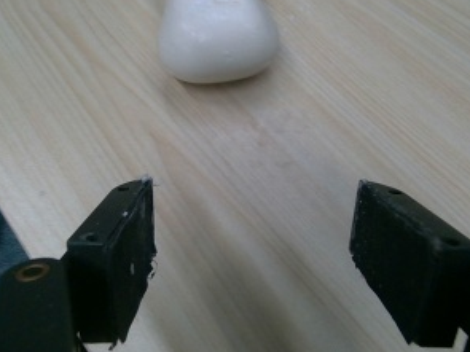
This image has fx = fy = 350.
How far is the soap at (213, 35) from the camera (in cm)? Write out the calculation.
Real size ≈ 5.0 cm
Opposite edges: (160, 35), (278, 35)
Size in pixels = 278 − 160 = 118 px
Distance from the camera = focal length × real size / size in pixels = 350 × 5.0 / 118 = 14.8 cm
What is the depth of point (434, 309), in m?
0.068
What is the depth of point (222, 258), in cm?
13.4
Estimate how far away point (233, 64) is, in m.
0.145
